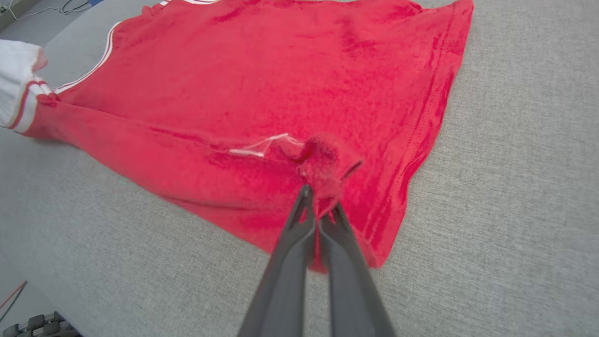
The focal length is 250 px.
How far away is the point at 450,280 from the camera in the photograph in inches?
5.47

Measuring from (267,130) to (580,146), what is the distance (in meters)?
0.219

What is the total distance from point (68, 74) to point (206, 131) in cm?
30.8

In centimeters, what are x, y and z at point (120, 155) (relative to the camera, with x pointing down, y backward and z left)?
(-1.2, -22.9, 16.3)

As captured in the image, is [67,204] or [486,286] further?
[67,204]

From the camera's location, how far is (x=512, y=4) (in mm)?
229

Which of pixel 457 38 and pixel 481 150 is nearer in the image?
pixel 481 150

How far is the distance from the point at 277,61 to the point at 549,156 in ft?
0.750

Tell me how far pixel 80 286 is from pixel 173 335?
0.108 m

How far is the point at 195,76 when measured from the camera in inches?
10.41

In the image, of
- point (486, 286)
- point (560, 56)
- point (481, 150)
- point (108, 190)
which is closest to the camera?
point (486, 286)

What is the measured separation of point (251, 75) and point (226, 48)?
62mm

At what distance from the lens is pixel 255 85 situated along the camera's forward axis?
0.238 meters

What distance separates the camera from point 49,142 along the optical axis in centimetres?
30.0

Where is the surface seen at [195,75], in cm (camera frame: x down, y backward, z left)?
(-9.8, -26.5, 11.0)

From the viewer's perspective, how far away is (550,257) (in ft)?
0.427

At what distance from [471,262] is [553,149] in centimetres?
9.6

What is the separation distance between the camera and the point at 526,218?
14.1 cm

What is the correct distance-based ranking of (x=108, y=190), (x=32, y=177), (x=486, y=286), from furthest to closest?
(x=32, y=177) → (x=108, y=190) → (x=486, y=286)

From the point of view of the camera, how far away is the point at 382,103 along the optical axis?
0.642ft

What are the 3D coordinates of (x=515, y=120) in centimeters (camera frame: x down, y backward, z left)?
(-3.4, -16.8, -15.2)

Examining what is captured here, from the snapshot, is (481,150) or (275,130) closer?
(481,150)

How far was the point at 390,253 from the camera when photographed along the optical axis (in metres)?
0.152
